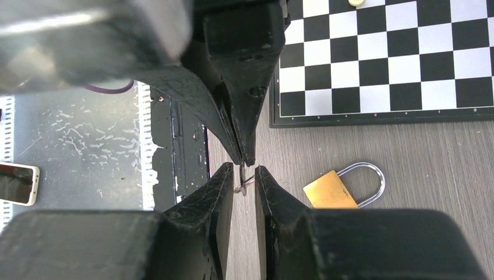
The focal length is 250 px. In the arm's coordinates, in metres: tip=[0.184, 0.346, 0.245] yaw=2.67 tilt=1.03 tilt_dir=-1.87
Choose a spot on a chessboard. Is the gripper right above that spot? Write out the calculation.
Chessboard: pixel (386, 61)
Spot straight below the gripper: (290, 170)
Gap right in the picture ~ 0.130 m
Gap up in the picture ~ 0.141 m
Picture right, in the arm's axes = (cos(yaw), sin(yaw)) = (cos(2.67), sin(2.67)) = (-0.891, 0.454)
Picture up, in the arm's axes = (-sin(yaw), cos(yaw)) = (-0.454, -0.891)
Move = gap right * picture right + gap up * picture up = 0.130 * (-0.891, 0.454) + 0.141 * (-0.454, -0.891) = (-0.180, -0.067) m
New position = tip + move = (0.184, 0.346) + (-0.180, -0.067) = (0.004, 0.279) m
Length of the move = sqrt((-0.180)**2 + (-0.067)**2) = 0.192 m
Lined up (within 0.02 m)? 0.192 >= 0.02, so no
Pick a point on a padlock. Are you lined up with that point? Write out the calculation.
Padlock: pixel (328, 195)
Spot straight below the gripper: (290, 170)
Gap right in the picture ~ 0.053 m
Gap up in the picture ~ -0.033 m
Picture right, in the arm's axes = (cos(yaw), sin(yaw)) = (cos(2.67), sin(2.67)) = (-0.891, 0.454)
Picture up, in the arm's axes = (-sin(yaw), cos(yaw)) = (-0.454, -0.891)
Move = gap right * picture right + gap up * picture up = 0.053 * (-0.891, 0.454) + (-0.033) * (-0.454, -0.891) = (-0.032, 0.053) m
New position = tip + move = (0.184, 0.346) + (-0.032, 0.053) = (0.152, 0.399) m
Length of the move = sqrt((-0.032)**2 + 0.053**2) = 0.062 m
Lined up (within 0.02 m)? 0.062 >= 0.02, so no
